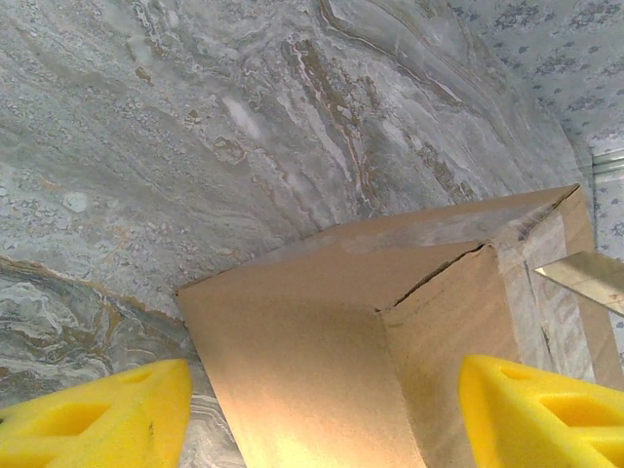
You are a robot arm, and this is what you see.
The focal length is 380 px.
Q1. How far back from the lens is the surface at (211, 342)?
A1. about 195 mm

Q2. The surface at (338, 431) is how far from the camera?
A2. about 121 mm

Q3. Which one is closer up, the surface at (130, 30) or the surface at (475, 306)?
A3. the surface at (475, 306)

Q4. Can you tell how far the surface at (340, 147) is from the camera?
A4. about 309 mm

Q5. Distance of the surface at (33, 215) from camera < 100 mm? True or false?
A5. false

